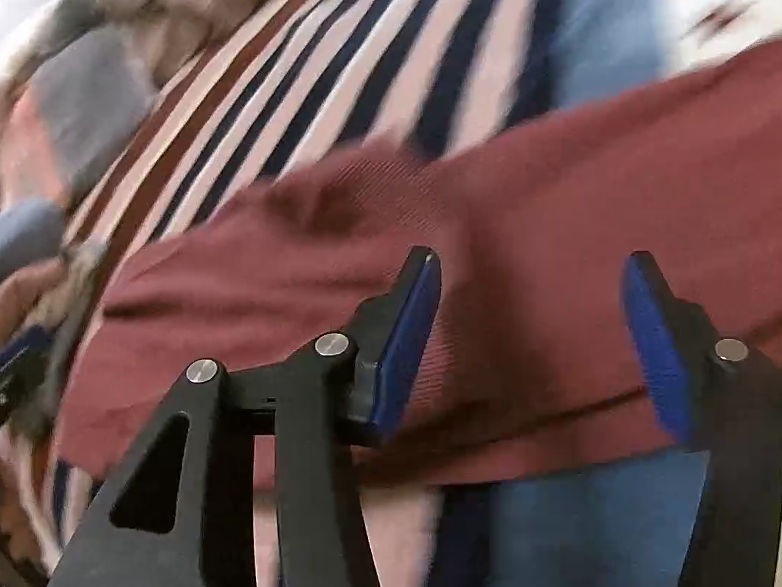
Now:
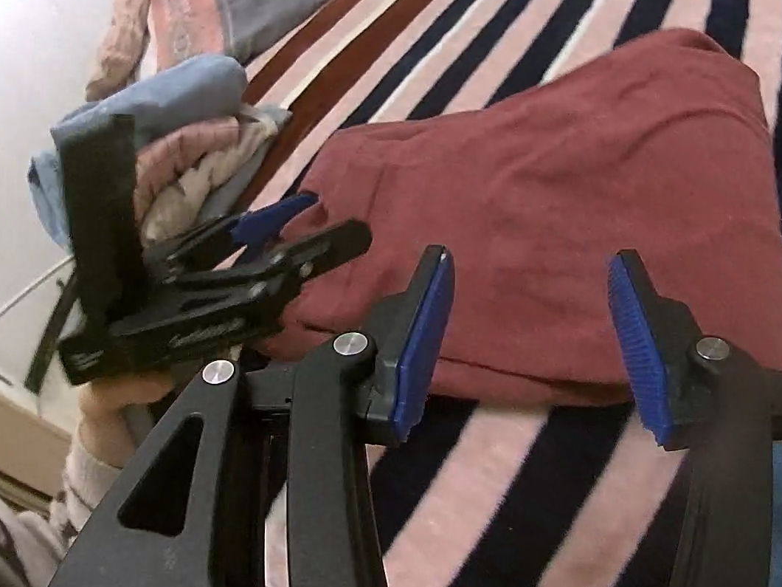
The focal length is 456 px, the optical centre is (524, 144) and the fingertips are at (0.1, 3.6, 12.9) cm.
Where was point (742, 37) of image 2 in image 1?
[467, 73]
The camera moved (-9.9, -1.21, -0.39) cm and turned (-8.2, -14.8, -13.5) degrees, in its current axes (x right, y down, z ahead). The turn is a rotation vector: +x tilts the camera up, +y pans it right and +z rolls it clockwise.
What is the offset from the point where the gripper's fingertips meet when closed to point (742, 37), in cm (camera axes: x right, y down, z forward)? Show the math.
In image 1: (467, 73)
Lens distortion: too large to triangulate
Estimated depth ≈ 29.7 cm
Right of the camera ≈ 15.8 cm
Down from the camera ≈ -7.7 cm
From the fingertips = (right, down, depth) − fingertips = (15.8, -7.7, 29.7) − (0.1, 3.6, 12.9) = (15.7, -11.3, 16.8) cm
Between the fingers? no
